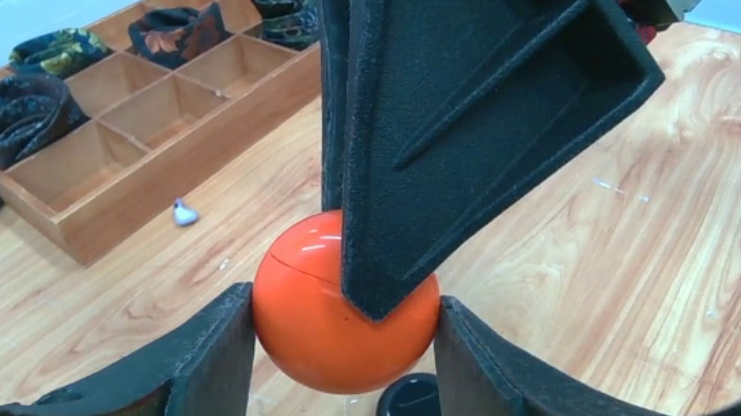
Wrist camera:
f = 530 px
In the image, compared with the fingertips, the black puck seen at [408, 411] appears lower.
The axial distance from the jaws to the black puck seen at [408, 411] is 2.5 cm.
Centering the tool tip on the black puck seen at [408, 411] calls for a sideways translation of 3.1 cm to the right.
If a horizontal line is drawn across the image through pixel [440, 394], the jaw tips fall above it.
